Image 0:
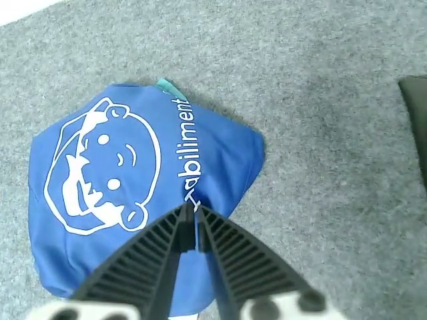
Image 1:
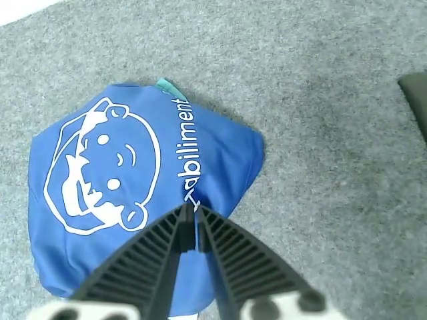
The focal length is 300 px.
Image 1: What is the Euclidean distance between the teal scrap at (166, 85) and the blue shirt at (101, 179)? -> The direct distance between the teal scrap at (166, 85) and the blue shirt at (101, 179) works out to 5.1 in.
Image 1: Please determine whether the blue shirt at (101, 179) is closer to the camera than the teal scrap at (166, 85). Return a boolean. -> true
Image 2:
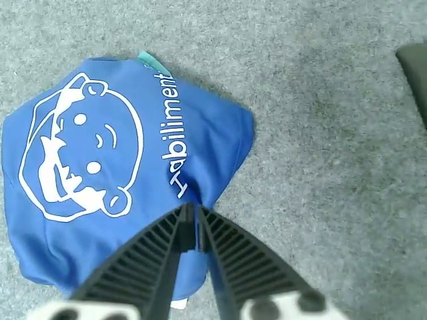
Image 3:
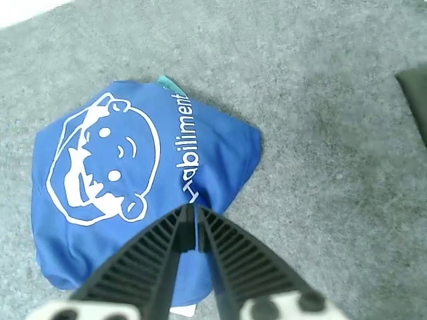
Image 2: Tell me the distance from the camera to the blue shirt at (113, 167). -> The blue shirt at (113, 167) is at a depth of 9.9 in.
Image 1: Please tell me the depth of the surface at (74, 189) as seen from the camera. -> Seen from the camera, the surface at (74, 189) lies at a depth of 11.2 in.
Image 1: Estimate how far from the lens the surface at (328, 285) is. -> The camera sees the surface at (328, 285) at a depth of 11.0 in.
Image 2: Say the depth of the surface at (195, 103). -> Relative to the camera, the surface at (195, 103) sits at a depth of 10.4 in.
